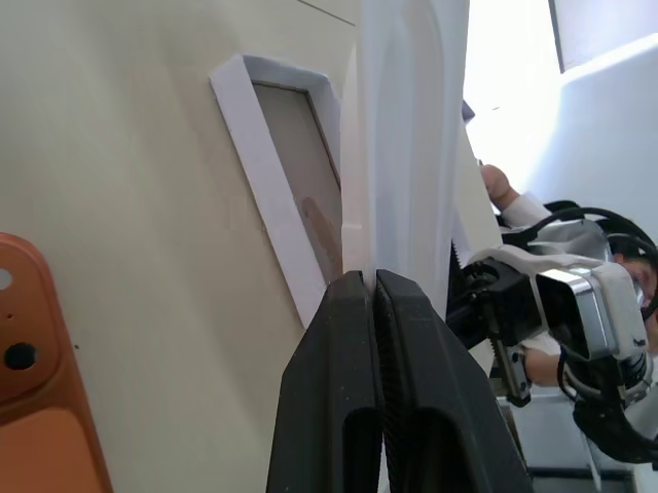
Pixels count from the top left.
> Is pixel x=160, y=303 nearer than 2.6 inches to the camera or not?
Nope.
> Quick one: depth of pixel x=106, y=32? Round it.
About 7 inches.
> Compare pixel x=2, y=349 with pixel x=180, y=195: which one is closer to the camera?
Pixel x=2, y=349.
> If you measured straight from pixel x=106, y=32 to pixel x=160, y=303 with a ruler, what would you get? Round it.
About 5 inches.
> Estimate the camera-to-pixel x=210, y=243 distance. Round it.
About 7 inches.
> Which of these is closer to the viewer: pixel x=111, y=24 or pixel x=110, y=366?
Pixel x=110, y=366.
